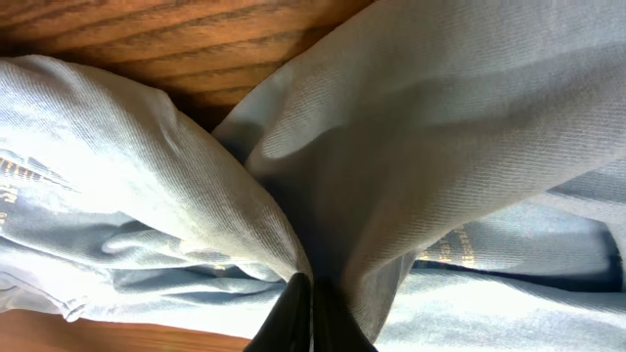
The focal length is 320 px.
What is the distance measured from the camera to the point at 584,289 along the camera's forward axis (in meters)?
0.127

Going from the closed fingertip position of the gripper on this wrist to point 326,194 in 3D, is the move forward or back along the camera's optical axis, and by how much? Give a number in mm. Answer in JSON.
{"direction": "forward", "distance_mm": 20}

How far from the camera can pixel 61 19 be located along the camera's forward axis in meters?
0.114

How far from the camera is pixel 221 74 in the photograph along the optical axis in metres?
0.113

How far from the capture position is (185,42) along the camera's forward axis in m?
0.109

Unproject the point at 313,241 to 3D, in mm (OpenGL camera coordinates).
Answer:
(1, -25, -119)

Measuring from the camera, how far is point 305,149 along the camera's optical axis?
0.363 feet

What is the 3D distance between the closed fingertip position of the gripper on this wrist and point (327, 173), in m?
0.040

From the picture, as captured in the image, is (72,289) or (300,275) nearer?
(300,275)

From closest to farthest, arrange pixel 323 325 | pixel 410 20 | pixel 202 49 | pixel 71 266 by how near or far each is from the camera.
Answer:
pixel 323 325 < pixel 410 20 < pixel 202 49 < pixel 71 266

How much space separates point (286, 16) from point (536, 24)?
0.223 feet

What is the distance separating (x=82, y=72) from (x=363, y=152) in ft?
0.333

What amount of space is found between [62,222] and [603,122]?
0.235 metres

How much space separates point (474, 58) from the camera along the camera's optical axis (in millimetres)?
87

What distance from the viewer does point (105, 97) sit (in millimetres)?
107

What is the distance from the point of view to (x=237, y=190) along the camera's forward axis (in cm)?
10.9

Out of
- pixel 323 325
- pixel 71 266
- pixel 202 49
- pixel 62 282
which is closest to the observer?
pixel 323 325

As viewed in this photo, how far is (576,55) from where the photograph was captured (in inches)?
3.18

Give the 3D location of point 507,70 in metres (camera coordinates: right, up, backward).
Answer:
(0.054, 0.029, -0.087)

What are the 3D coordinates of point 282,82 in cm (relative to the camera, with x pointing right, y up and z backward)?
(-0.9, 3.0, -10.4)

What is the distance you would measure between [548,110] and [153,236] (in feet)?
0.547

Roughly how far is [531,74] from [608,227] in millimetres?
66

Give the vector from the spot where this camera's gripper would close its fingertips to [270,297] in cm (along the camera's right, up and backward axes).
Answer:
(-2.1, -3.1, -7.4)

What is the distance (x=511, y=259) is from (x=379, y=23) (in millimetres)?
103

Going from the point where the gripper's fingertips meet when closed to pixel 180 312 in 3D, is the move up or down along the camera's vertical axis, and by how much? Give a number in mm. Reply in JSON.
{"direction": "down", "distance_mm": 55}

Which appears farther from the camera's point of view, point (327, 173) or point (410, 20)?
point (327, 173)

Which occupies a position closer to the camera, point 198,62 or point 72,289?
point 198,62
